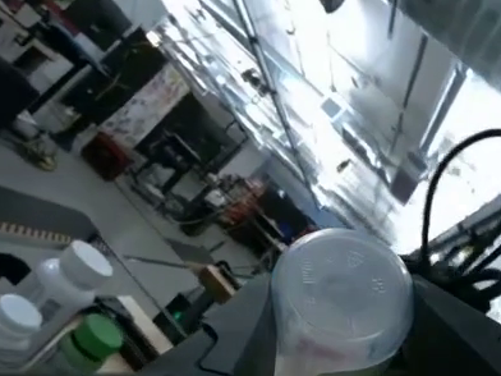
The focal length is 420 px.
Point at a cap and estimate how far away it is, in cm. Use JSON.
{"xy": [84, 265], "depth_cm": 41.2}
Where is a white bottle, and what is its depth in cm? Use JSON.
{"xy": [59, 285], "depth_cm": 40.5}
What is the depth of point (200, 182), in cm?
547.0
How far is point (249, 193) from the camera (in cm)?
553.0
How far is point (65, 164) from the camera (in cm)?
414.4
